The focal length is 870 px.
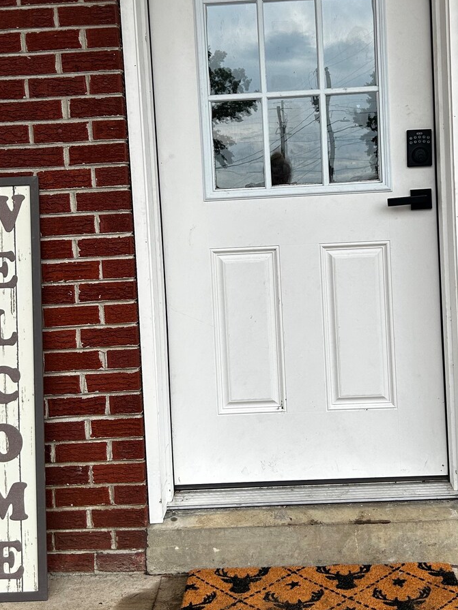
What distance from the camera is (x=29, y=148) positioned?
9.78 feet

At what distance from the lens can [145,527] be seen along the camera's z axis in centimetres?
308

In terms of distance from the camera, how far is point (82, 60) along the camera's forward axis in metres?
2.92

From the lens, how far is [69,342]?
120 inches

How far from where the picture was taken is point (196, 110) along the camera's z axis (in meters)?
3.12

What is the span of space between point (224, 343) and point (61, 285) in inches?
24.8

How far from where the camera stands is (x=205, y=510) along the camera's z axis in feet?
10.3

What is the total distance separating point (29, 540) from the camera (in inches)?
118

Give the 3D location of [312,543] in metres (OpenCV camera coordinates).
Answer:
(0.29, 0.82, 3.03)

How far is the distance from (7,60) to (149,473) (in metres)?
1.50

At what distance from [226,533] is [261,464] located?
32 cm

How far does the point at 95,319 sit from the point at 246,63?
1070mm

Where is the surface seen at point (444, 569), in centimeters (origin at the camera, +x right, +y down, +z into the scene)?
(72, 88, 293)

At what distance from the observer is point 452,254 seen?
117 inches

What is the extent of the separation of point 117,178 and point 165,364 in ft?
2.33

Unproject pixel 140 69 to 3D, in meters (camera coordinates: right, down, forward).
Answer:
(-0.30, -0.81, 2.96)

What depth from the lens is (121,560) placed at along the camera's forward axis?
3.10 metres

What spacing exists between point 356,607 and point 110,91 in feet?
6.08
